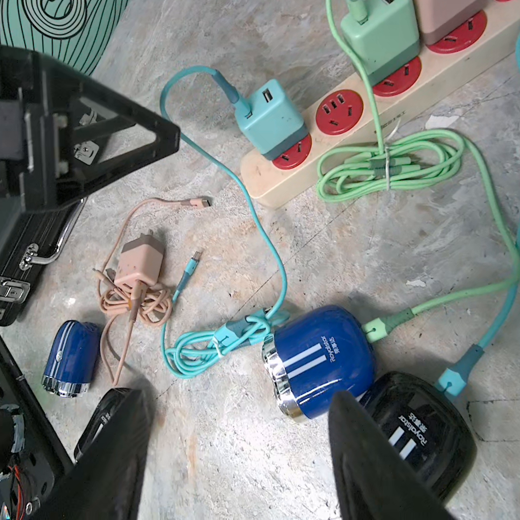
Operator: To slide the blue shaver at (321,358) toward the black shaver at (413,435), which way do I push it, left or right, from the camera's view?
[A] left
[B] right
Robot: B
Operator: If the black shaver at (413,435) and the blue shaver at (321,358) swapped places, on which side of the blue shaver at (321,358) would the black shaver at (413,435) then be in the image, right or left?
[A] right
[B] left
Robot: B
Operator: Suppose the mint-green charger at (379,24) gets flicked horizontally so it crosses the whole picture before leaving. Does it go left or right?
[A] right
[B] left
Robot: B
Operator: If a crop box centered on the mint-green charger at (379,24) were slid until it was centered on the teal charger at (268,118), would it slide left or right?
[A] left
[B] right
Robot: A
